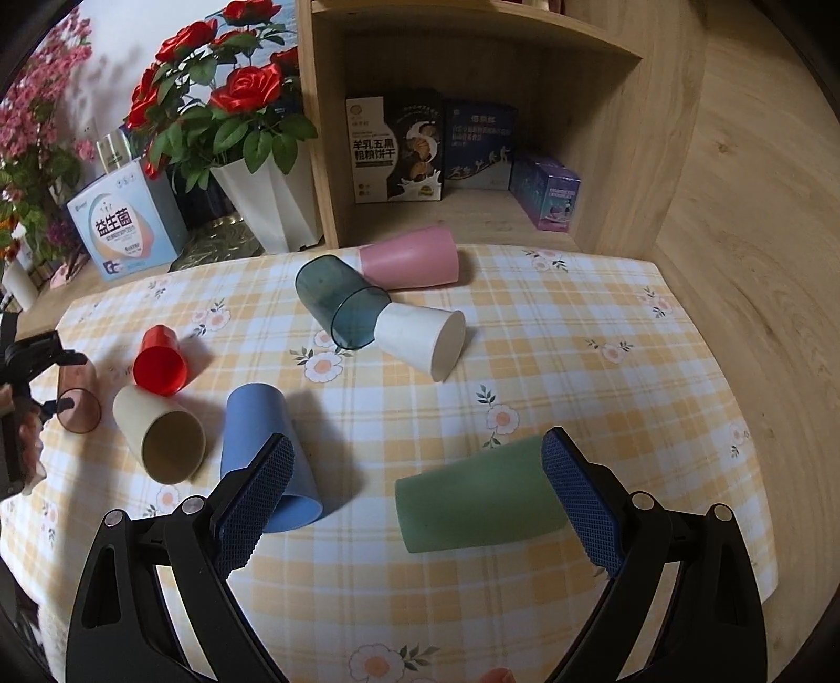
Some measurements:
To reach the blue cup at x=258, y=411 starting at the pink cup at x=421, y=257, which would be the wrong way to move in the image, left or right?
right
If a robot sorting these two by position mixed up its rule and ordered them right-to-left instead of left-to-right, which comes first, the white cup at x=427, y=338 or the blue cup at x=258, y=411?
the white cup
